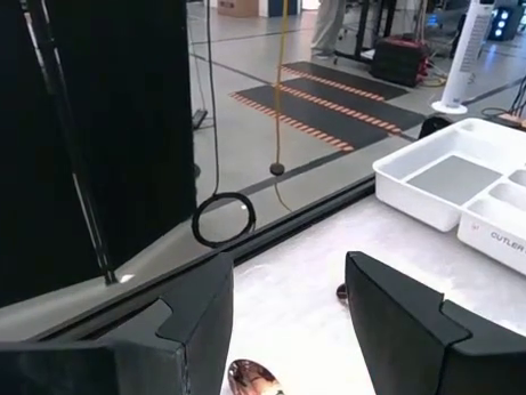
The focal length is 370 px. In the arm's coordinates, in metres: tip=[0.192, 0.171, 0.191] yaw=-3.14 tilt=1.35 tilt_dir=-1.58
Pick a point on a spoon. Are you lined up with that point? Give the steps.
Spoon: at (257, 383)
Where the gripper would land if it went straight down: below the picture
Gap right in the picture ≈ -0.007 m
Gap up in the picture ≈ 0.079 m
Picture right, in the arm's axes = (cos(yaw), sin(yaw)) = (cos(-3.14), sin(-3.14)) = (-1.000, -0.002)
Picture up, in the arm's axes = (-sin(yaw), cos(yaw)) = (0.002, -1.000)
Move = gap right · picture right + gap up · picture up = -0.007 · (-1.000, -0.002) + 0.079 · (0.002, -1.000) = (0.007, -0.079) m
Target = tip + move = (0.192, 0.171) + (0.007, -0.079) = (0.199, 0.092) m
Distance to move = √(0.007² + (-0.079)²) = 0.079 m
Lined up (within 0.02 m)? 0.079 ≥ 0.02, so no
